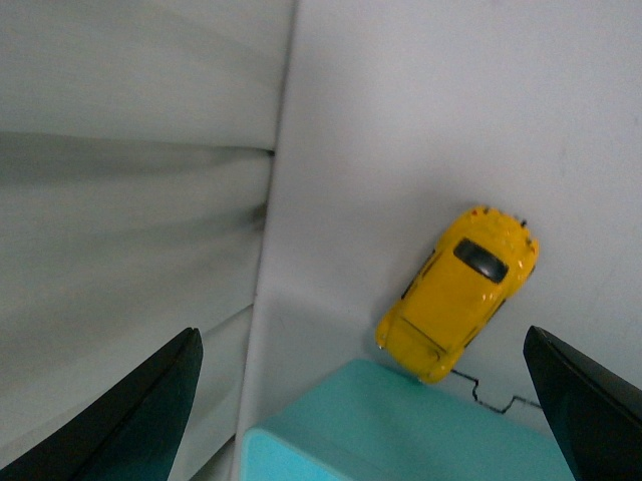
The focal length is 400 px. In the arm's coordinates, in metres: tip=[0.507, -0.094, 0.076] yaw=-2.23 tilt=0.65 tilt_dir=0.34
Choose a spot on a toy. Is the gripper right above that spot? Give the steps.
Toy: pixel (459, 292)
Going straight down, the gripper lands at: (458, 257)
Error right in the image ≈ 0.003 m
Error up in the image ≈ -0.017 m
Image right, in the arm's axes = (cos(yaw), sin(yaw)) = (cos(-2.23), sin(-2.23)) = (-0.612, -0.790)
Image up, in the arm's axes = (-sin(yaw), cos(yaw)) = (0.790, -0.612)
Move = error right × image right + error up × image up = 0.003 × (-0.612, -0.790) + (-0.017) × (0.790, -0.612) = (-0.015, 0.008) m
Target = tip + move = (0.507, -0.094) + (-0.015, 0.008) = (0.492, -0.086) m
Length of the move = √((-0.015)² + 0.008²) = 0.017 m
Lined up (within 0.02 m)? 0.017 < 0.02, so yes
